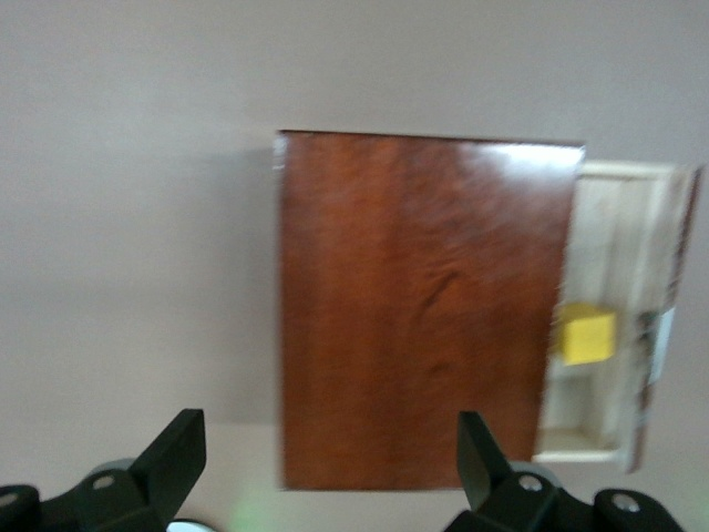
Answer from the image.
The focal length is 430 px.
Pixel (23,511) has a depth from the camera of 10.0 cm.
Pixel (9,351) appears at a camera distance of 60.7 cm.
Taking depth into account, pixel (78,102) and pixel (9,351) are 36.5 cm apart.
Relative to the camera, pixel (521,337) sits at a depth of 39.7 cm.
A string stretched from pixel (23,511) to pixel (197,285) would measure 51.5 cm.
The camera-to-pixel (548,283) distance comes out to 38.5 cm.
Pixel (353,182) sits 36.2 cm from the camera.
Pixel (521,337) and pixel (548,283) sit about 5.6 cm from each other.
